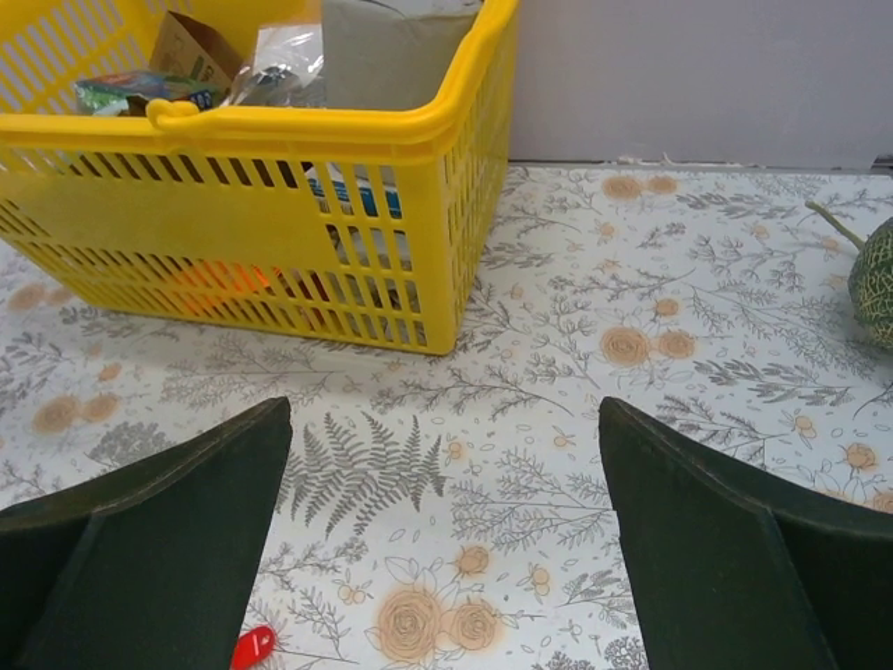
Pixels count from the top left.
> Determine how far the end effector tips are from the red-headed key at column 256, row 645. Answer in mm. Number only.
286
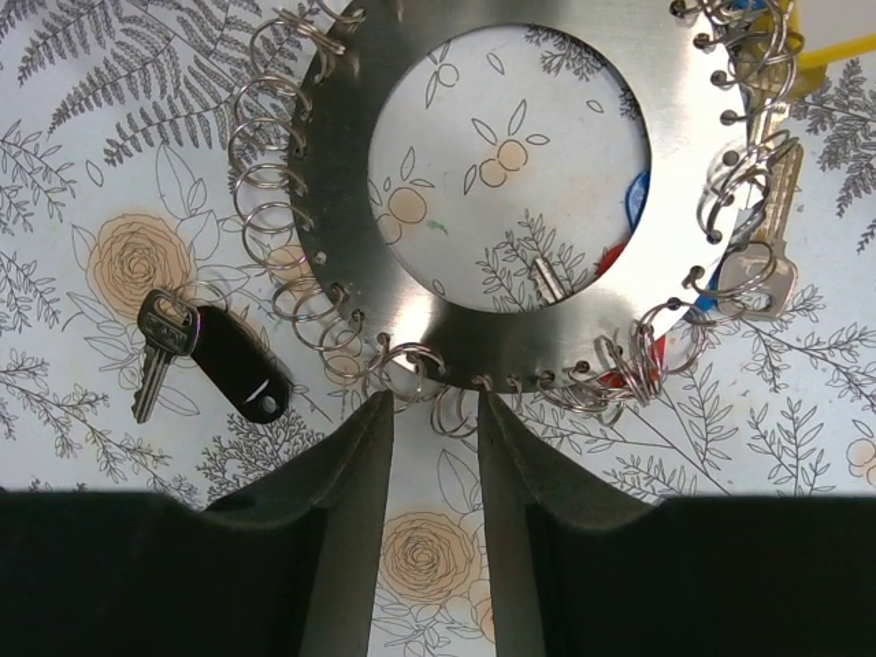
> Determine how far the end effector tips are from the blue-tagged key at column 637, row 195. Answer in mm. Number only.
90
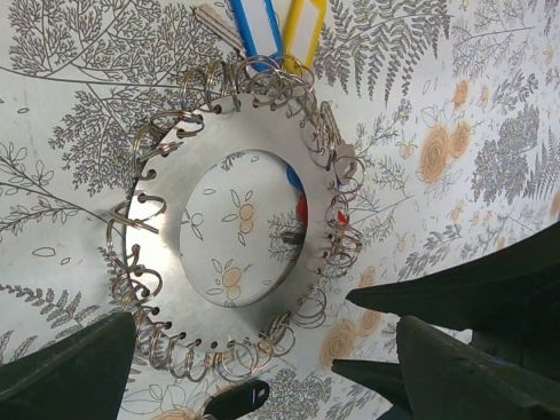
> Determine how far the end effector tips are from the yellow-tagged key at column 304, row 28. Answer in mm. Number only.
168
